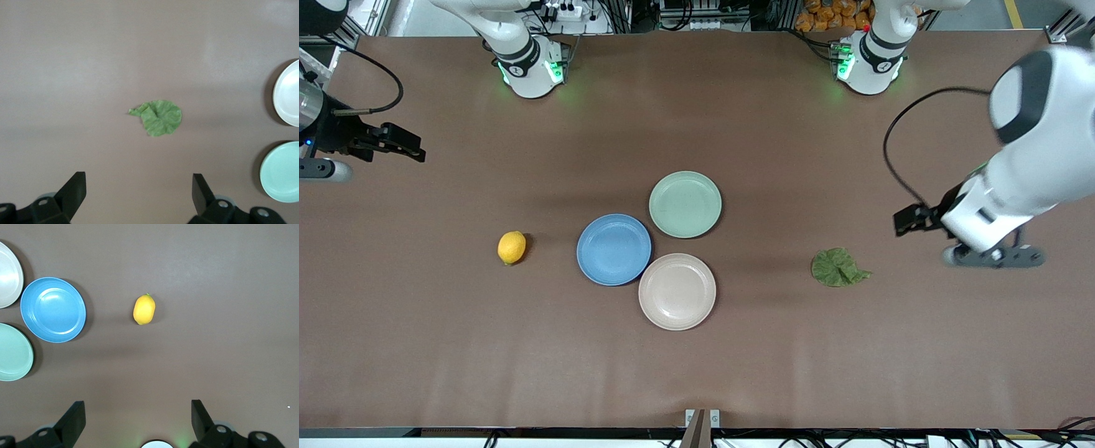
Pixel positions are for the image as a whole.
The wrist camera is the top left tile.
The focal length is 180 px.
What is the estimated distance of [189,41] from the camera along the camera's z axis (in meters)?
0.493

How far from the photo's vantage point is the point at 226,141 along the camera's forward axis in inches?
21.49

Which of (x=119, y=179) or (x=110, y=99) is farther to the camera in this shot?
(x=119, y=179)

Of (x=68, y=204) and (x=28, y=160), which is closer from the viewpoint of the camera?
(x=68, y=204)

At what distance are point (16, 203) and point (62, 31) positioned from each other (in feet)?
1.745

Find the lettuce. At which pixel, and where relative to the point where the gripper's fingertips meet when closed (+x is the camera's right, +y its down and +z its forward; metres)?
(159,118), offset (0.033, -0.050, 0.352)

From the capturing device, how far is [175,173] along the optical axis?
557 millimetres

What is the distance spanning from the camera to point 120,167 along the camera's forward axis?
0.547 m

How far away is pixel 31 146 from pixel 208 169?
1.754ft

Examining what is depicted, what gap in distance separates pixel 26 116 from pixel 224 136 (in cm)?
58.0

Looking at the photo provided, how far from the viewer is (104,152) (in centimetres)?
53.7

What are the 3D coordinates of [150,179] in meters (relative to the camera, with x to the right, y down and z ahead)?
(-0.002, 0.202, 0.557)

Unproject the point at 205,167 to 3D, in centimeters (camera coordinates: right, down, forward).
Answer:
(16.9, 16.5, 55.7)

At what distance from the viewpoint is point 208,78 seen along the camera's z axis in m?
0.512

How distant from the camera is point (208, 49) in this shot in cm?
49.9

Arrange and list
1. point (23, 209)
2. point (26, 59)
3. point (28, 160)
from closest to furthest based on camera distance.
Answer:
point (23, 209), point (26, 59), point (28, 160)

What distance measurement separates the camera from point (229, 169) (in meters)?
0.561

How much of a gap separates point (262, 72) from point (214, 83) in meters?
0.139
